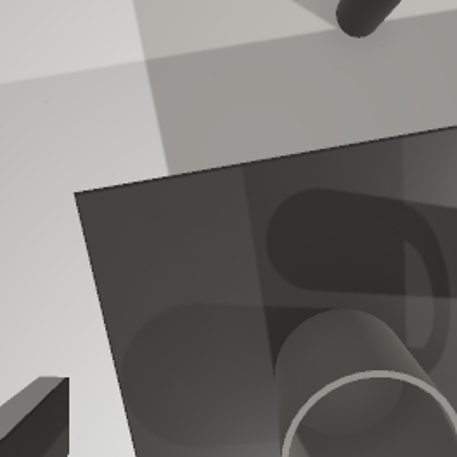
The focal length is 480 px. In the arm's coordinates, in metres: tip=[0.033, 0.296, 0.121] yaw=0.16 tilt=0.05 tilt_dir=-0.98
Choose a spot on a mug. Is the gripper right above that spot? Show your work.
Mug: pixel (366, 433)
Spot straight below the gripper: (277, 260)
Error right in the image ≈ 0.058 m
Error up in the image ≈ -0.107 m
Image right, in the arm's axes = (cos(yaw), sin(yaw)) = (cos(0.16), sin(0.16)) = (0.987, 0.159)
Image up, in the arm's axes = (-sin(yaw), cos(yaw)) = (-0.159, 0.987)
Move = error right × image right + error up × image up = 0.058 × (0.987, 0.159) + (-0.107) × (-0.159, 0.987) = (0.074, -0.096) m
New position = tip + move = (0.033, 0.296) + (0.074, -0.096) = (0.107, 0.200) m
Distance to move = √(0.074² + (-0.096)²) = 0.121 m
Lined up (within 0.02 m)? 0.121 ≥ 0.02, so no
